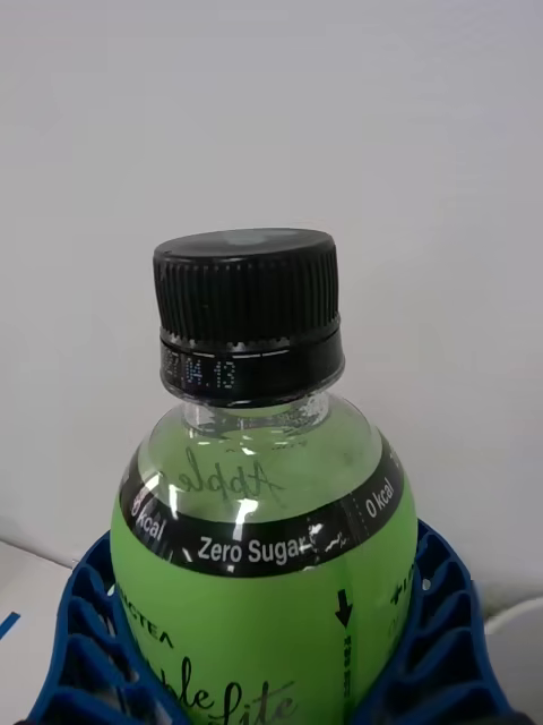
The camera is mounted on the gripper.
What's the range from the camera to the spot at pixel [33, 453]?
Options: 21 inches | 51 inches | 33 inches
=> 21 inches
Please compare the spot at pixel [24, 404] and the spot at pixel [46, 497] and say which is nearer to the camera.
Options: the spot at pixel [46, 497] | the spot at pixel [24, 404]
=> the spot at pixel [24, 404]
The spot at pixel [352, 127] is how far from the camera?
Options: 10 inches | 20 inches | 5 inches | 40 inches
=> 10 inches
If you measured from the camera, would the spot at pixel [42, 662] or the spot at pixel [500, 291] be closer?
Options: the spot at pixel [500, 291] | the spot at pixel [42, 662]
=> the spot at pixel [500, 291]
How far back from the lens is the spot at pixel [450, 343]?
Options: 6 inches | 10 inches
=> 10 inches
Could you work out the distance between the spot at pixel [46, 497] and the spot at pixel [42, 662]?
Options: 3 inches | 13 inches | 8 inches | 4 inches
=> 8 inches
how far is it the spot at pixel [33, 453] to the spot at pixel [24, 404]
Options: 3 inches | 14 inches | 5 inches | 8 inches
=> 3 inches
